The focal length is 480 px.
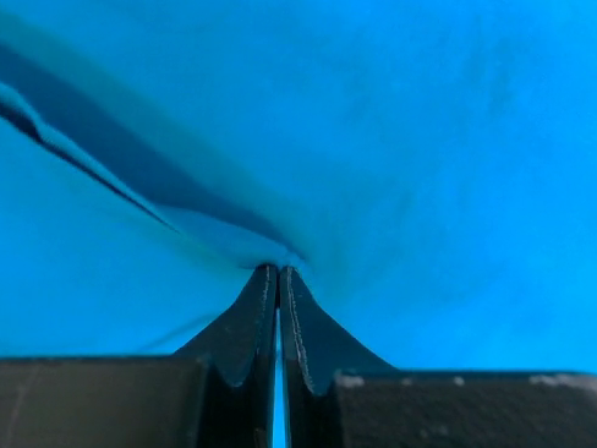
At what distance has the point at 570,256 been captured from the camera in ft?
0.573

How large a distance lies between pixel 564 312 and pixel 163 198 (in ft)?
0.512

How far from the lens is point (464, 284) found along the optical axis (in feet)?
0.585

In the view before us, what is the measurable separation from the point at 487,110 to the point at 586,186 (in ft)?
0.152

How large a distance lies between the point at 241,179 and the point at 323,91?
0.037 m

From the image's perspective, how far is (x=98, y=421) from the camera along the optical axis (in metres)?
0.031

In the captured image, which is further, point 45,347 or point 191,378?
point 45,347

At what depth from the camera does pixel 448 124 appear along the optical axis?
5.76 inches

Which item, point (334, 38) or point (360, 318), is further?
point (360, 318)

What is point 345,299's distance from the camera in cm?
17.8

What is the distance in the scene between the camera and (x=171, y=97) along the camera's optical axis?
0.137 m

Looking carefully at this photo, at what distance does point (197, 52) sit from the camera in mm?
131

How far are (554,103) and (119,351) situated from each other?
0.559 feet

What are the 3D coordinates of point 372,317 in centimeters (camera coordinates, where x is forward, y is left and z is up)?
(18.3, -2.8, -3.5)

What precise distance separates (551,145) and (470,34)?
0.150 ft

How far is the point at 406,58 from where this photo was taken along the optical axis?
13.5cm

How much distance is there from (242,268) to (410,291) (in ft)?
0.207

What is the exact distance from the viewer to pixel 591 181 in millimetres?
159

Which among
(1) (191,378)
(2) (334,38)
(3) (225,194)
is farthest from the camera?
(3) (225,194)

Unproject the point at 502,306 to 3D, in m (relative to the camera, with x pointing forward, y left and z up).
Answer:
(0.185, -0.077, -0.031)

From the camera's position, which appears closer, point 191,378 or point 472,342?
point 191,378

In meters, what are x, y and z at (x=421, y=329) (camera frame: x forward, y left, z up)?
(0.189, -0.048, -0.041)

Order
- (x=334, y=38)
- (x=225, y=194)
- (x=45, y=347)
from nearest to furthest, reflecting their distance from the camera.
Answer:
1. (x=334, y=38)
2. (x=225, y=194)
3. (x=45, y=347)
